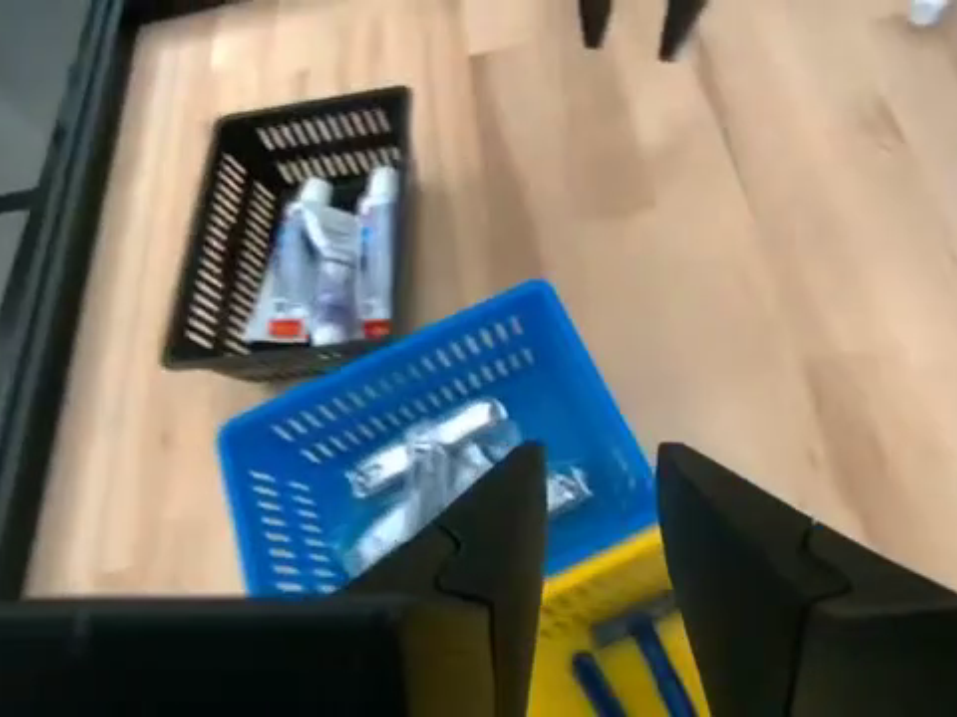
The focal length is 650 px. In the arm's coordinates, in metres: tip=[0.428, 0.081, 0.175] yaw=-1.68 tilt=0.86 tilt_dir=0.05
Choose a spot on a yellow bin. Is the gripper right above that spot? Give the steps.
Yellow bin: pixel (617, 578)
Going straight down, the gripper lands at: (653, 613)
Gap right in the picture ≈ -0.011 m
Gap up in the picture ≈ 0.007 m
Picture right, in the arm's axes = (cos(yaw), sin(yaw)) = (cos(-1.68), sin(-1.68)) = (-0.109, -0.994)
Picture up, in the arm's axes = (-sin(yaw), cos(yaw)) = (0.994, -0.109)
Move = gap right × picture right + gap up × picture up = -0.011 × (-0.109, -0.994) + 0.007 × (0.994, -0.109) = (0.008, 0.010) m
Goal = tip + move = (0.428, 0.081) + (0.008, 0.010) = (0.436, 0.091) m
Length of the move = √(0.008² + 0.010²) = 0.013 m
Lined up (within 0.02 m)? 0.013 < 0.02, so yes
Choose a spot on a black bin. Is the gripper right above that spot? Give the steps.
Black bin: pixel (321, 138)
Going straight down, the gripper lands at: (653, 613)
Gap right in the picture ≈ -0.161 m
Gap up in the picture ≈ 0.248 m
Picture right, in the arm's axes = (cos(yaw), sin(yaw)) = (cos(-1.68), sin(-1.68)) = (-0.109, -0.994)
Picture up, in the arm's axes = (-sin(yaw), cos(yaw)) = (0.994, -0.109)
Move = gap right × picture right + gap up × picture up = -0.161 × (-0.109, -0.994) + 0.248 × (0.994, -0.109) = (0.264, 0.133) m
Goal = tip + move = (0.428, 0.081) + (0.264, 0.133) = (0.692, 0.214) m
Length of the move = √(0.264² + 0.133²) = 0.296 m
Lined up (within 0.02 m)? 0.296 ≥ 0.02, so no
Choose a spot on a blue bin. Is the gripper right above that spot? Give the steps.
Blue bin: pixel (503, 351)
Going straight down, the gripper lands at: (653, 613)
Gap right in the picture ≈ -0.059 m
Gap up in the picture ≈ 0.113 m
Picture right, in the arm's axes = (cos(yaw), sin(yaw)) = (cos(-1.68), sin(-1.68)) = (-0.109, -0.994)
Picture up, in the arm's axes = (-sin(yaw), cos(yaw)) = (0.994, -0.109)
Move = gap right × picture right + gap up × picture up = -0.059 × (-0.109, -0.994) + 0.113 × (0.994, -0.109) = (0.119, 0.046) m
Goal = tip + move = (0.428, 0.081) + (0.119, 0.046) = (0.547, 0.127) m
Length of the move = √(0.119² + 0.046²) = 0.128 m
Lined up (within 0.02 m)? 0.128 ≥ 0.02, so no
